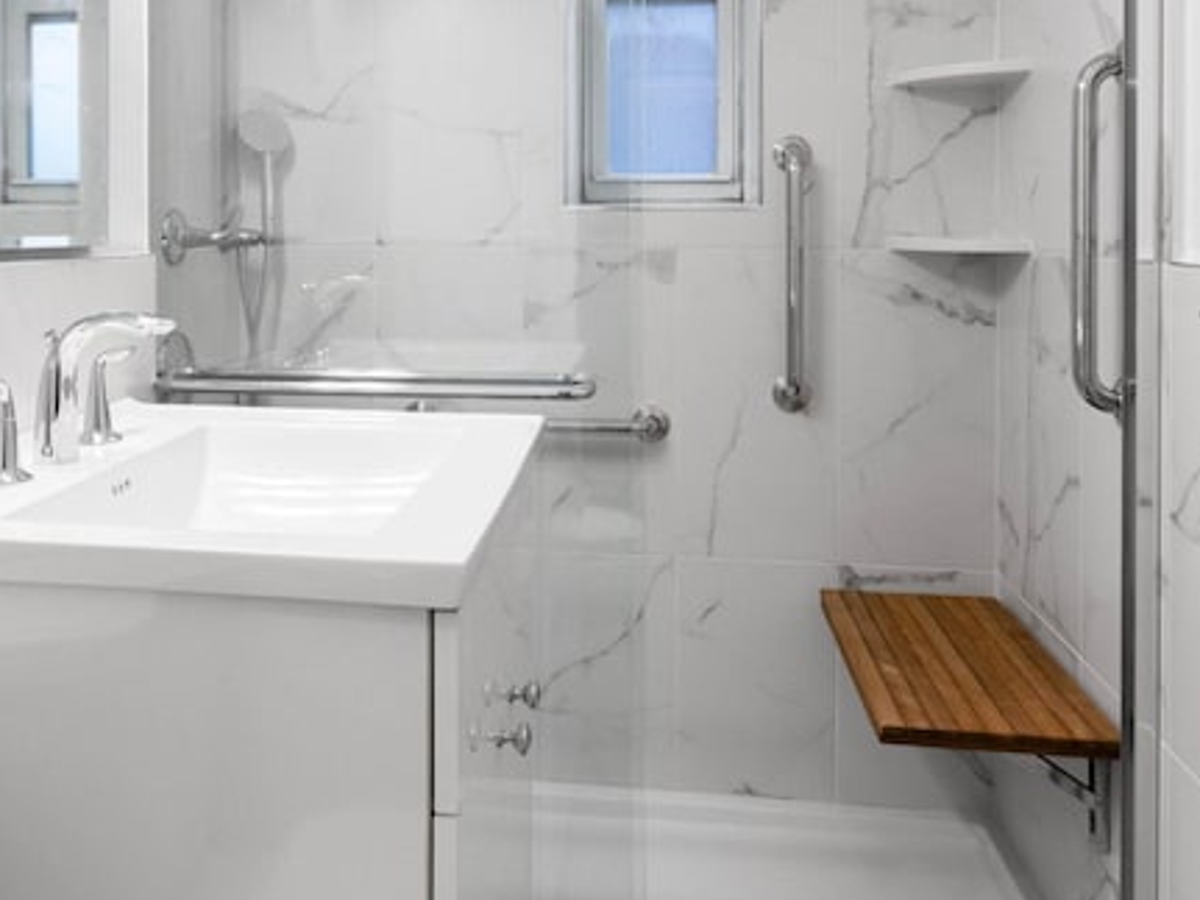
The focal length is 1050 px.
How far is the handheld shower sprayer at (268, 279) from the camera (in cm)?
151.4
